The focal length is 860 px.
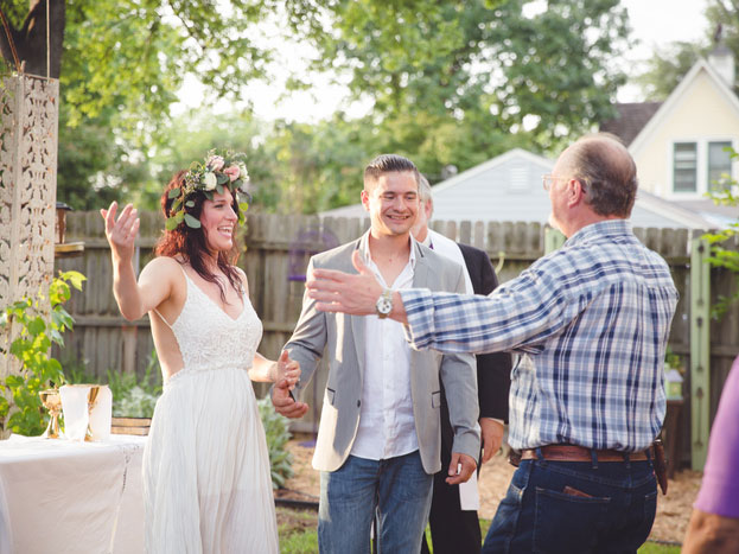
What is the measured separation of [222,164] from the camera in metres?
3.77

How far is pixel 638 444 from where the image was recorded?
8.38 feet

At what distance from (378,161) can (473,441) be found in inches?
49.6

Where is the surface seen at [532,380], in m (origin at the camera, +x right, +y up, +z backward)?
(0.49, -0.31, -2.61)

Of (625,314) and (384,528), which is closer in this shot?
(625,314)

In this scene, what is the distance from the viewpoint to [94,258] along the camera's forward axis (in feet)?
30.1

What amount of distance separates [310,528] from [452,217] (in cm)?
1165

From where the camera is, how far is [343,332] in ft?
11.5

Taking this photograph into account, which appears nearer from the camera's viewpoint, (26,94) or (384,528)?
(384,528)

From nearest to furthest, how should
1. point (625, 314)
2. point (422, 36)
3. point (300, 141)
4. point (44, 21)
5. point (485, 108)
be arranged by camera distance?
1. point (625, 314)
2. point (44, 21)
3. point (422, 36)
4. point (485, 108)
5. point (300, 141)

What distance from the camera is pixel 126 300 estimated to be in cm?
311

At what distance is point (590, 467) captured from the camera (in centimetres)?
251

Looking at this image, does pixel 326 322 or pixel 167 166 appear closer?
pixel 326 322

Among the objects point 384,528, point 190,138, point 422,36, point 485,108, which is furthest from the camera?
point 190,138

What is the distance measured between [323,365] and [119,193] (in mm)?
8948

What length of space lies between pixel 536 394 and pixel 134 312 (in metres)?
1.51

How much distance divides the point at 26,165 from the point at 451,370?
103 inches

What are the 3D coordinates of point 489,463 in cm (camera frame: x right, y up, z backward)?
(117, -182, -837)

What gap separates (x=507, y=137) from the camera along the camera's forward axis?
2652 centimetres

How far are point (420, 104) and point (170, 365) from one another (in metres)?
23.1

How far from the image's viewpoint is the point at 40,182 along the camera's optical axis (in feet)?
15.4

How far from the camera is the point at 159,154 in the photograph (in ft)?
127

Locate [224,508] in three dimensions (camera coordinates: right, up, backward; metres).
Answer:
(-0.57, -0.91, -3.38)
